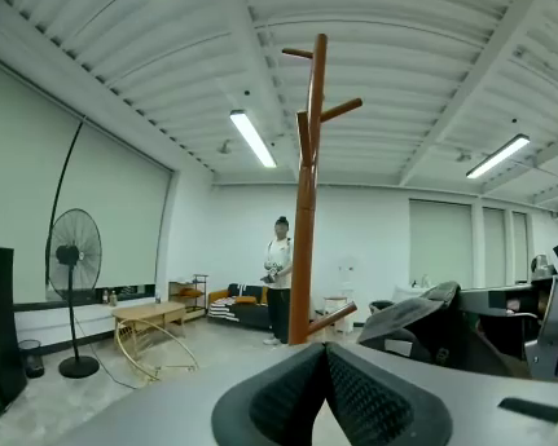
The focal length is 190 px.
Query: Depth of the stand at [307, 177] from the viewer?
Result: Maybe 0.39 m.
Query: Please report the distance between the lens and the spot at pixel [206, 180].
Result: Close to 5.41 m.
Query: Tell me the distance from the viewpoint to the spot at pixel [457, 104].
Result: It's roughly 1.70 m from the lens.
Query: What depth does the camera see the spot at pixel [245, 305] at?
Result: Around 4.21 m.
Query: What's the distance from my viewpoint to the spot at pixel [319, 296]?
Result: Maybe 4.30 m.
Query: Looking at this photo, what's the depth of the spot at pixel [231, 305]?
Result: It's about 4.23 m away.
